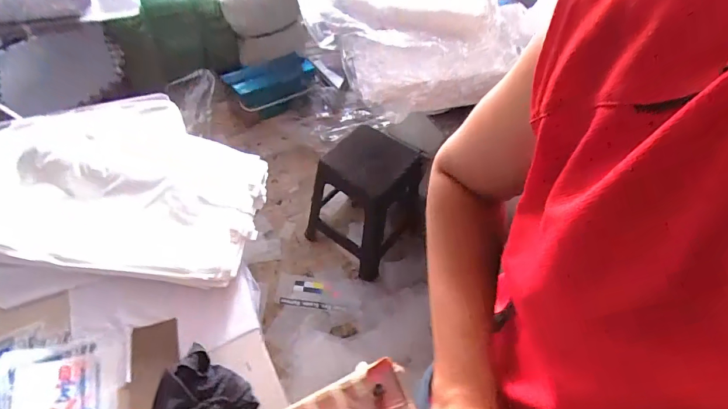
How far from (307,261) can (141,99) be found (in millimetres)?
875

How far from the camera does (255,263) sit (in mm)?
1532

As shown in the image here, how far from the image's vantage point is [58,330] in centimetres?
60.4

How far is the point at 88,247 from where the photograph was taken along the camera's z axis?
0.661 metres

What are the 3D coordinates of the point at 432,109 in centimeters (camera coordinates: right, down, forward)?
(17.6, -24.6, 101.5)

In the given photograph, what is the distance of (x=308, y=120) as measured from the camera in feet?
6.880

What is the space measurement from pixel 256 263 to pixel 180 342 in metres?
0.935

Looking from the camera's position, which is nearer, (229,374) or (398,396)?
(398,396)

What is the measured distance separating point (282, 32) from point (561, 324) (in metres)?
2.354

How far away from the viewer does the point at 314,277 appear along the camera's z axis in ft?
5.133

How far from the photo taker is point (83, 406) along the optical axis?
1.788 feet

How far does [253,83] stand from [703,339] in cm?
210.0

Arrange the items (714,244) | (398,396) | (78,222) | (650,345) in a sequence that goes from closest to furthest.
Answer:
(714,244) < (650,345) < (398,396) < (78,222)

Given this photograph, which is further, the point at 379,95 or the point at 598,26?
the point at 379,95

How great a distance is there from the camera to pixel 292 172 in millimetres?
1924

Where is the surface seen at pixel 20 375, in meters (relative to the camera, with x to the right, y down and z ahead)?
(-0.481, 0.239, 0.548)

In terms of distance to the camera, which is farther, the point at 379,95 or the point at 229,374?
the point at 379,95

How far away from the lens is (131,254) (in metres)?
0.667

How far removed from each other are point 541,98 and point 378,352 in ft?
4.277

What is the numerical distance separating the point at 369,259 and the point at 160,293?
957 mm

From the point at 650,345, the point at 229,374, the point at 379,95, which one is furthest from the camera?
the point at 379,95

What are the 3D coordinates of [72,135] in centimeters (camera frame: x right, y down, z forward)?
(-60.9, -14.6, 81.6)

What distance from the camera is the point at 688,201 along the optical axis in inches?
6.65
